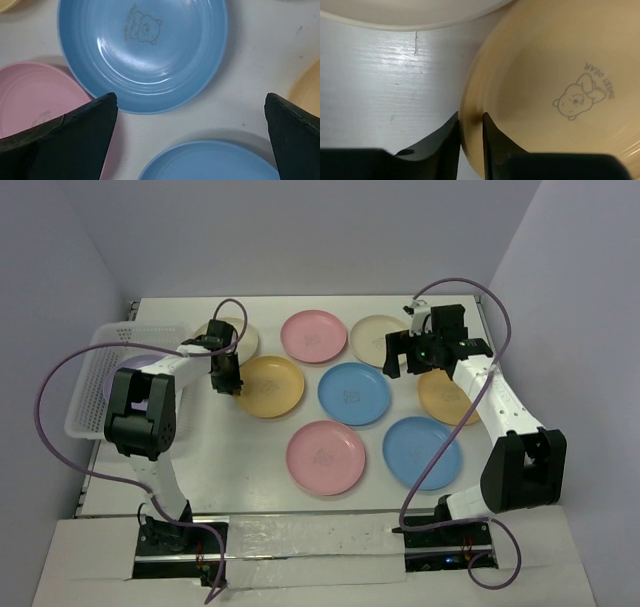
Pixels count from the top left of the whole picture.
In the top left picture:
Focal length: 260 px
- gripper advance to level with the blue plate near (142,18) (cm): 15.4
